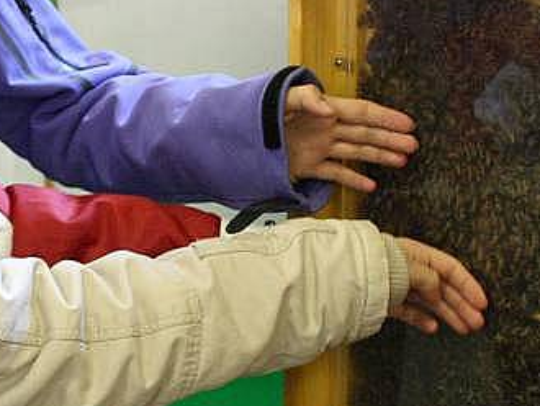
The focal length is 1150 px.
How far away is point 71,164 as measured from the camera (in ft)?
4.29

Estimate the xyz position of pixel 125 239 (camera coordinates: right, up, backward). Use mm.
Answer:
(-152, -39, -1205)

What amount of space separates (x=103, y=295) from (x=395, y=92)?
0.32m

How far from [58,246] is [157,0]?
1924 mm

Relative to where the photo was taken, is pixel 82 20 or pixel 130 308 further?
pixel 82 20

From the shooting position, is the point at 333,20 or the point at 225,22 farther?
the point at 225,22

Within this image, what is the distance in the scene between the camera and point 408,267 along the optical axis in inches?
40.7

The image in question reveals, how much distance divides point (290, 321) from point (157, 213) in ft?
0.81

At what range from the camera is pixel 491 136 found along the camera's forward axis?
3.18 feet

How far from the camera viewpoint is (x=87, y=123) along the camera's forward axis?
1274 millimetres

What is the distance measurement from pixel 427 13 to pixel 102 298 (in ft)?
1.20

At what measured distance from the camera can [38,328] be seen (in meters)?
0.96

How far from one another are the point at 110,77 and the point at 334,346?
1.45 feet

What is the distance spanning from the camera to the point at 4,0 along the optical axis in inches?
50.7

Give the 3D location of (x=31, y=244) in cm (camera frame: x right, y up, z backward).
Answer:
(-25, -4, -120)

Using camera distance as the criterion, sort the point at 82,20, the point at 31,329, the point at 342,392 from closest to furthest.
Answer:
the point at 31,329, the point at 342,392, the point at 82,20

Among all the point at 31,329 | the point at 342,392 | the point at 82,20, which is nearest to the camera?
the point at 31,329

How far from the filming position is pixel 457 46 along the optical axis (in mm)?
971

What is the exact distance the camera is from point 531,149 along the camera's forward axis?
37.0 inches

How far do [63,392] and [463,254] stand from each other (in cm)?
37

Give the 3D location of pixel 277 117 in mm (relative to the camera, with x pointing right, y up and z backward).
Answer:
(6, 78, -1053)

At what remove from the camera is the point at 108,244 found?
1.21 metres
